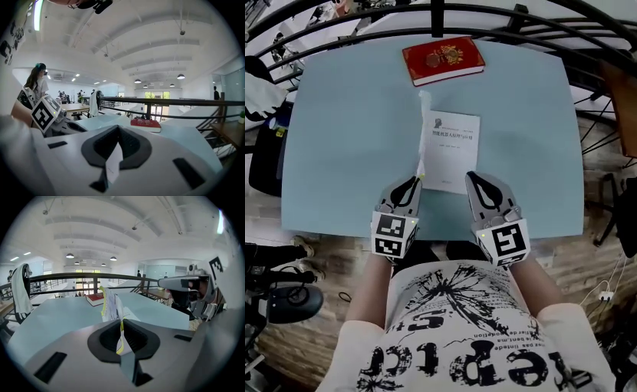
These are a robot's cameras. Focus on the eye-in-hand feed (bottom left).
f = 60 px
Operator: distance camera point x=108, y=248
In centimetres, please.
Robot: The depth is 429.1cm.
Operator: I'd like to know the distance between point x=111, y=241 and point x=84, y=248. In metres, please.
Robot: About 2.247m.
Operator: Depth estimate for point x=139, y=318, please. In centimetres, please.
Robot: Estimated at 34.8cm.
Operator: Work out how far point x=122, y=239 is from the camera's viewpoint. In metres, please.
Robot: 3.129m or so.
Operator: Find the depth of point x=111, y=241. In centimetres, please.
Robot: Roughly 329.9cm from the viewpoint.
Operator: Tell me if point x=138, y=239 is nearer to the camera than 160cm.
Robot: no
